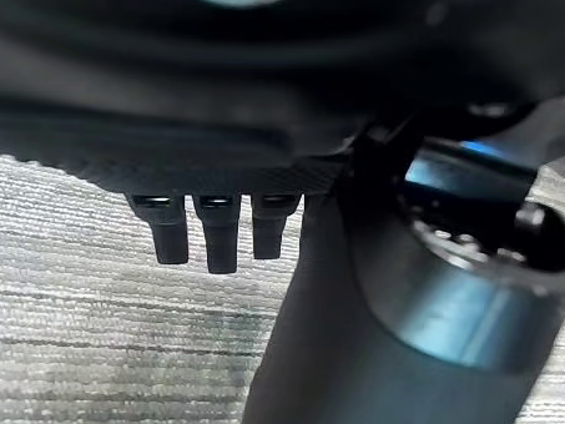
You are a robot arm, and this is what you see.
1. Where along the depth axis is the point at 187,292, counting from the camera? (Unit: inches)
The camera is 9 in from the point at 187,292.
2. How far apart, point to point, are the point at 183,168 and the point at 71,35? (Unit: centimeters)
About 3 cm apart.
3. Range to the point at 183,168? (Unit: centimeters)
8 cm.
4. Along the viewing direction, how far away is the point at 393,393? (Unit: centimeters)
It's roughly 6 cm from the lens.
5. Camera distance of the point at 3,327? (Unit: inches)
The depth is 7 in.
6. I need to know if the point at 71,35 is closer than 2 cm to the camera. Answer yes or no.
No
